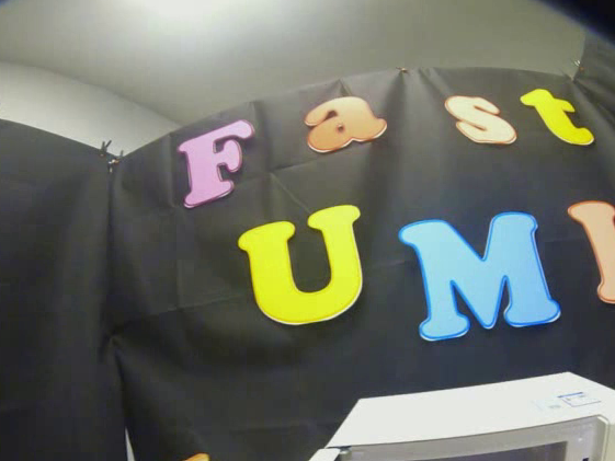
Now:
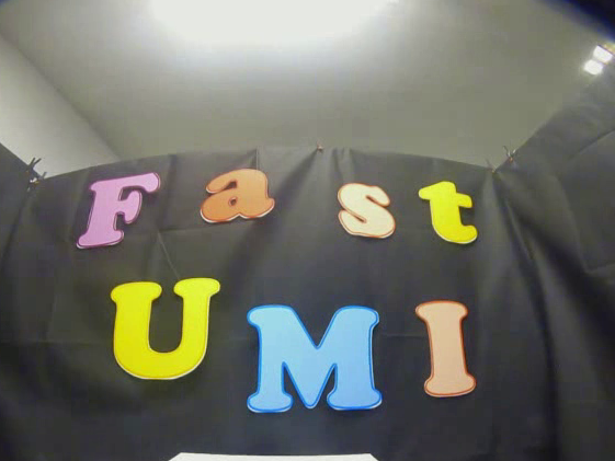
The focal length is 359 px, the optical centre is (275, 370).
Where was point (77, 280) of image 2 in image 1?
[197, 239]
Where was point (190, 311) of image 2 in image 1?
[333, 242]
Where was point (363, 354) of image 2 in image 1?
[531, 262]
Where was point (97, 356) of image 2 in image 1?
[239, 311]
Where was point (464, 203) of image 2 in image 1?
[566, 107]
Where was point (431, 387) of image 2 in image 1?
[604, 293]
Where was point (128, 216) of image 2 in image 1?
[232, 165]
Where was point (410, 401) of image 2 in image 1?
[585, 312]
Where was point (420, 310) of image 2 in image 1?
[573, 211]
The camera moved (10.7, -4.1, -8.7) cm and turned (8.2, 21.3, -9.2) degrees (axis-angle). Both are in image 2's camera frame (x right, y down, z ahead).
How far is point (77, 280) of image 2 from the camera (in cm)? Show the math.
Match in image 1: (197, 239)
Lens distortion: too large to triangulate
Depth by eye: about 93.5 cm
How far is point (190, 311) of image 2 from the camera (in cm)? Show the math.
Match in image 1: (333, 242)
Lens distortion: too large to triangulate
Depth by eye: about 93.2 cm
